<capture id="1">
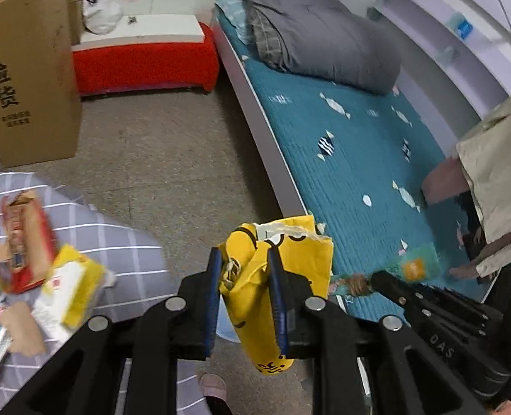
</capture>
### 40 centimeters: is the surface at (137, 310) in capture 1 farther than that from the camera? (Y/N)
N

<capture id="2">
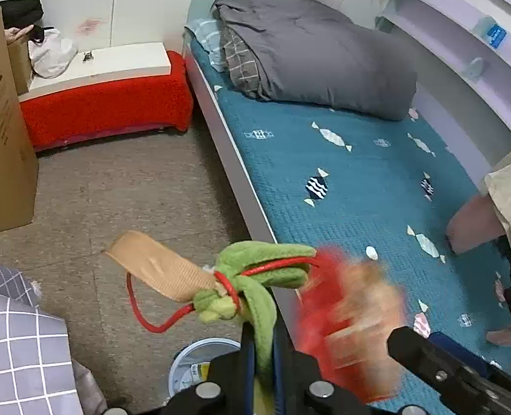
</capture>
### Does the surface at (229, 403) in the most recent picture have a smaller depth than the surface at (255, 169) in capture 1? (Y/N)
Y

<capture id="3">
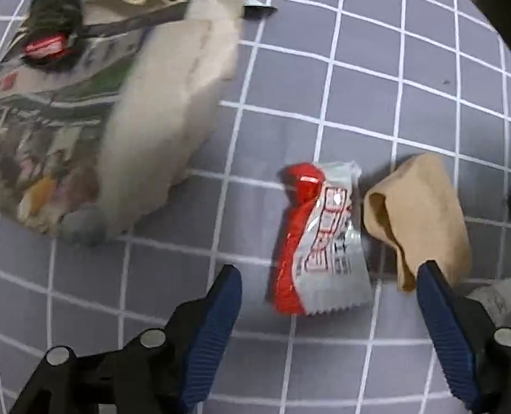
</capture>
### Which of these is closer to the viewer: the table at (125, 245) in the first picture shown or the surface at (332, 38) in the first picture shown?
table at (125, 245) in the first picture shown

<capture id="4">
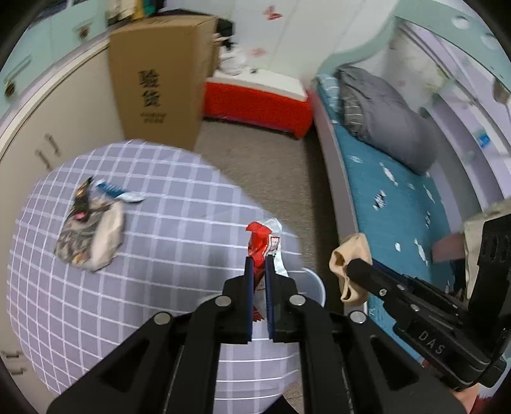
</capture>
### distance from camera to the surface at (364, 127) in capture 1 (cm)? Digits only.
104.0

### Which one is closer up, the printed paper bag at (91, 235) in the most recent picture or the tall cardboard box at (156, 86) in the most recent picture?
printed paper bag

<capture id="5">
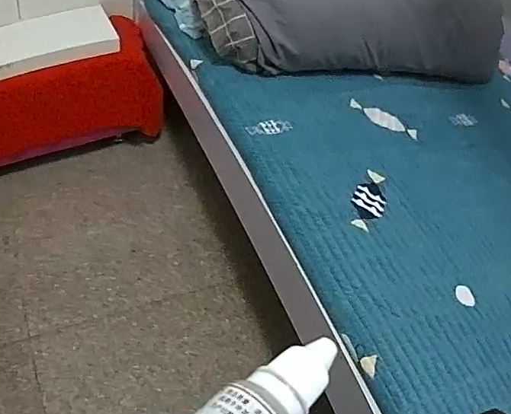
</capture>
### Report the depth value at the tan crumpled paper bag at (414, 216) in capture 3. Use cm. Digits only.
13.4

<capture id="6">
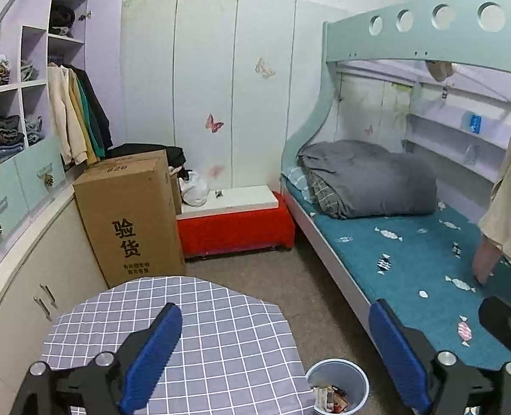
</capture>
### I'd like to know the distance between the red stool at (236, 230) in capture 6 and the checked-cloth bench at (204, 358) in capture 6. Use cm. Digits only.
129.8

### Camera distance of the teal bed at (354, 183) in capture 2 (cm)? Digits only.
92.4

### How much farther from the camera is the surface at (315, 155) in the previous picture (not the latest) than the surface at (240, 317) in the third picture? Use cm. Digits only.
78.9

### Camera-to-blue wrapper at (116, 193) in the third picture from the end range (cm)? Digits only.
25.3

